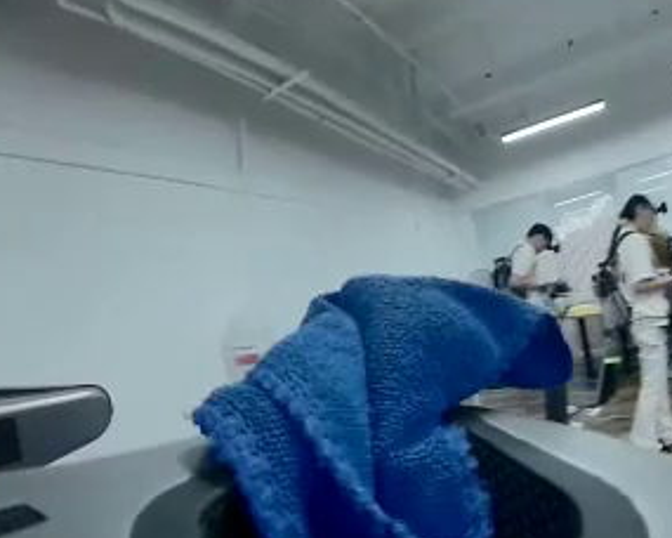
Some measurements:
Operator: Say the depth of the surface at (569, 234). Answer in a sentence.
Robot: It's 424 cm away.
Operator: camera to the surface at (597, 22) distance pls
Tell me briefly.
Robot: Estimated at 270 cm.
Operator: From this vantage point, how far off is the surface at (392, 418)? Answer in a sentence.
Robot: That's 9 cm.
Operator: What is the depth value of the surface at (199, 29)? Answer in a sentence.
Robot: I'd estimate 164 cm.
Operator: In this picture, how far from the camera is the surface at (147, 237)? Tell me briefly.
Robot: Maybe 188 cm.
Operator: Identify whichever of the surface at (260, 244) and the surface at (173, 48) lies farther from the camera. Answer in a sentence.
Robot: The more distant is the surface at (260, 244).
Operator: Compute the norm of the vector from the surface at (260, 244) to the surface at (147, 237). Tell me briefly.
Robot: Roughly 78 cm.
